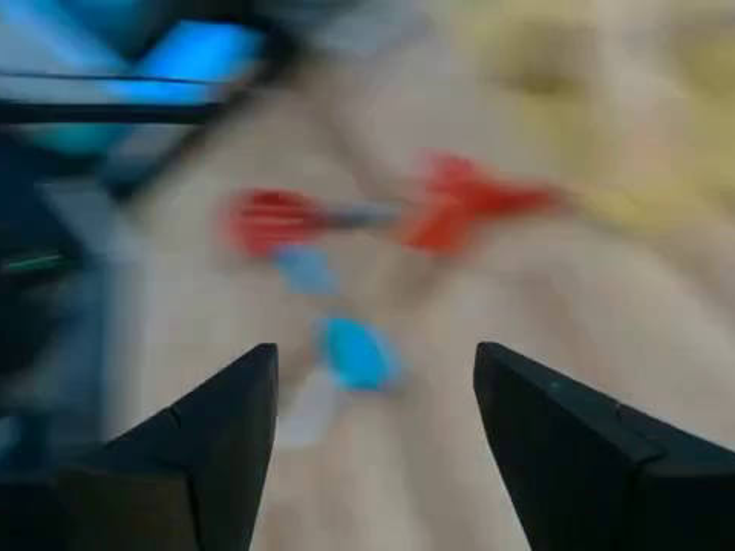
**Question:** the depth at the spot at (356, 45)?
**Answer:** Its depth is about 0.617 m.

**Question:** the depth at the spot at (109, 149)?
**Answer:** Its depth is about 0.763 m.

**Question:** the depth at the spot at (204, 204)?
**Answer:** Its depth is about 0.656 m.

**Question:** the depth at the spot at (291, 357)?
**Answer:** Its depth is about 0.451 m.

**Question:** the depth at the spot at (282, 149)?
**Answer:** Its depth is about 0.608 m.

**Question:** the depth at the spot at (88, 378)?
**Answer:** Its depth is about 0.624 m.

